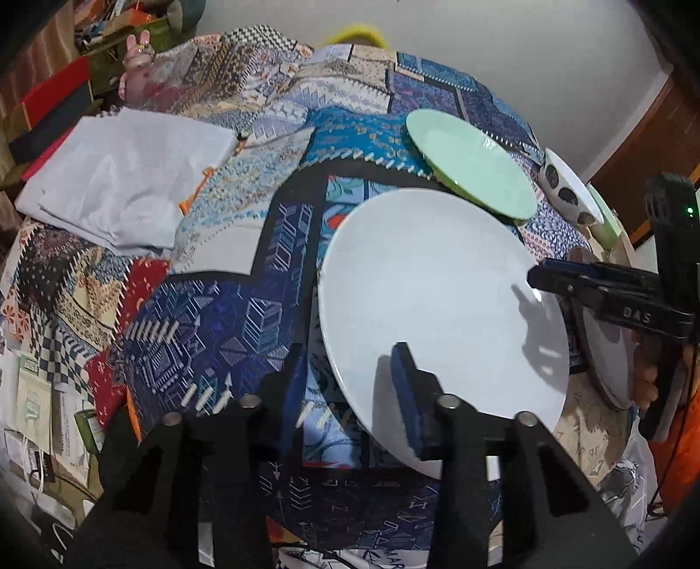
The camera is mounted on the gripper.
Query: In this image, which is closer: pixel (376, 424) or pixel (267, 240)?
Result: pixel (376, 424)
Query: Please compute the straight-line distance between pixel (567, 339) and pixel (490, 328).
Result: 81 mm
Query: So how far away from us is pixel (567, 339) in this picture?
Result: 159 mm
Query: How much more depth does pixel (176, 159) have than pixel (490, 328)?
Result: 169 mm
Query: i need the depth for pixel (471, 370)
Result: 143 mm
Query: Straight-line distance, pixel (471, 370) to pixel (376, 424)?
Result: 74 mm
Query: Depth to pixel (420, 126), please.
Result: 263 mm
